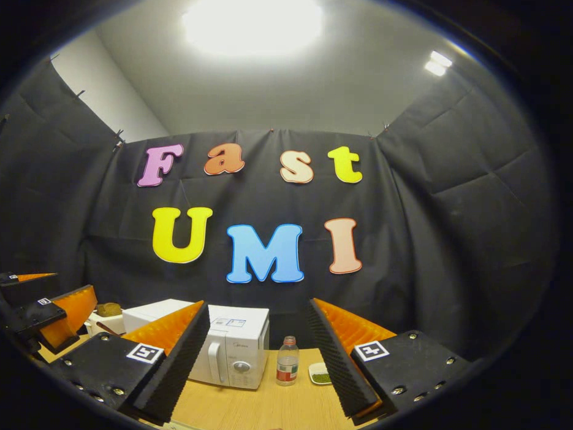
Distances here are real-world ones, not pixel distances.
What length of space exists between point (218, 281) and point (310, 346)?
22.76 inches

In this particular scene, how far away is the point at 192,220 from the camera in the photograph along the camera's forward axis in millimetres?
939

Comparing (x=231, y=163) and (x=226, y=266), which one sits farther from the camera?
(x=231, y=163)

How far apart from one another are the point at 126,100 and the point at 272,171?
7.070ft

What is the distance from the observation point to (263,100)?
2.051 metres

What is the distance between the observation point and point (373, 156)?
1.148 meters

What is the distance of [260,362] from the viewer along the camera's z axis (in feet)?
1.226

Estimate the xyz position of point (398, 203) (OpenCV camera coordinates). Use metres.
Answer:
(0.614, -0.075, 0.949)

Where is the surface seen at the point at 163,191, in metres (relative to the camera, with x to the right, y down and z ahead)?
(-0.707, -0.166, 0.973)

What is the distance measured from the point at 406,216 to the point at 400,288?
1.323ft

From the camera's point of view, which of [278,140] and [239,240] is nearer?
[239,240]

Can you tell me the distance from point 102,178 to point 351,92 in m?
2.679

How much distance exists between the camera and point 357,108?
6.892ft

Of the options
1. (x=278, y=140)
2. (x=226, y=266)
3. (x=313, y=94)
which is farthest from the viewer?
(x=313, y=94)

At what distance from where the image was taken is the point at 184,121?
2217 mm

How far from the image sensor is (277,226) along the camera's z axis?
974 mm

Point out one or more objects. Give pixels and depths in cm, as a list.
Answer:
- boxy white microwave oven [231,352]: 34.1 cm

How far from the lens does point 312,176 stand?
1.097 m
